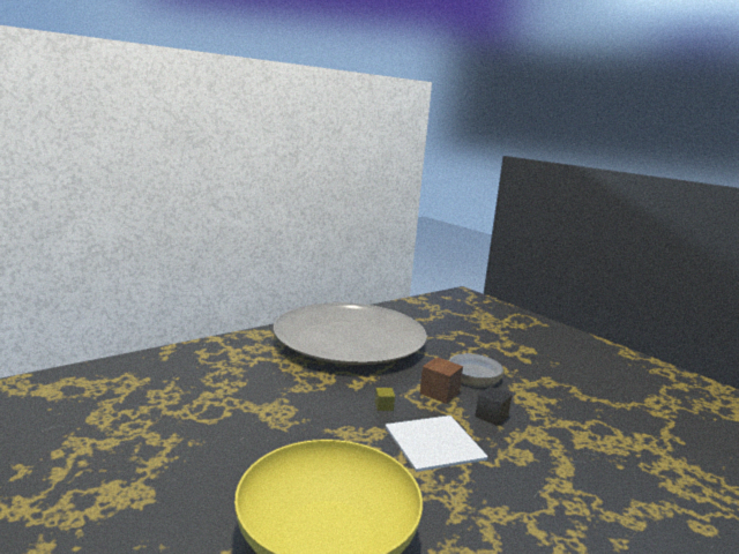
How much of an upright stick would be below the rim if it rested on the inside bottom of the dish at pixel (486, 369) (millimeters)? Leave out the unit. 15
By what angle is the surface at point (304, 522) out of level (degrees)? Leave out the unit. 0
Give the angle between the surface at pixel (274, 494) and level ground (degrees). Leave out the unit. 31
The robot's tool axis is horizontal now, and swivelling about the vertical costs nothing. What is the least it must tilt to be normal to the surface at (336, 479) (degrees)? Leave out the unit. 60
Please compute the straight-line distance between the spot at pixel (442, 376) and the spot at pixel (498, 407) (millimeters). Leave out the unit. 83
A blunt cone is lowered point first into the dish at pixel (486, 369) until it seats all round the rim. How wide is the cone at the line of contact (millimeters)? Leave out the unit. 76
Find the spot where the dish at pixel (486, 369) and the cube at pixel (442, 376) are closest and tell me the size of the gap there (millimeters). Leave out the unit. 20
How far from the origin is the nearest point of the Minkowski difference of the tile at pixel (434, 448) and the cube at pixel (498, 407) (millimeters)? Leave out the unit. 35
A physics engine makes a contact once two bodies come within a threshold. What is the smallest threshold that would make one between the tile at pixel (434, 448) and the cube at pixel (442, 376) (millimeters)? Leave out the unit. 37
